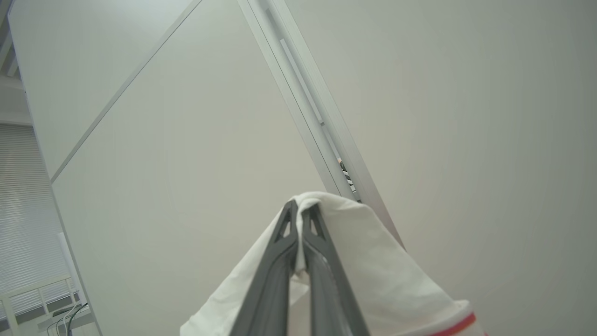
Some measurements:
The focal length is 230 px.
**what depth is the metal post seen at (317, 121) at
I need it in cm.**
~38.2 cm

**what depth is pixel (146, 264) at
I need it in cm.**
~60.7 cm

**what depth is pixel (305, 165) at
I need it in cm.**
~40.8 cm

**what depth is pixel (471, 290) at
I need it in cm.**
~30.8 cm

